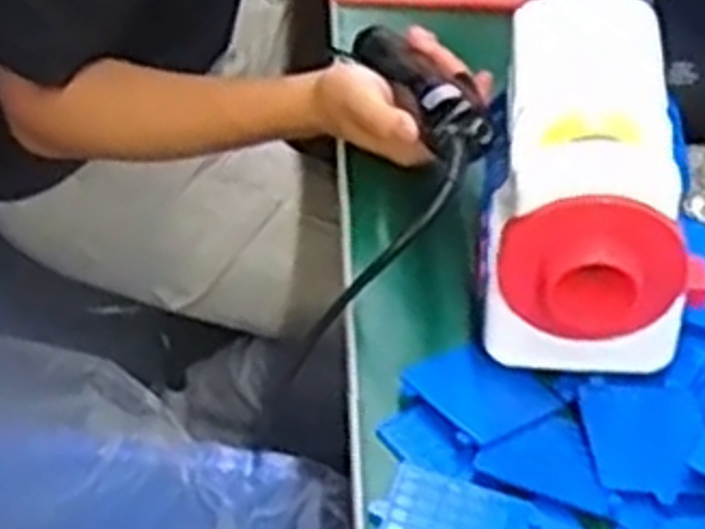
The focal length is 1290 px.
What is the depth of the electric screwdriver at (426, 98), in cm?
79.6
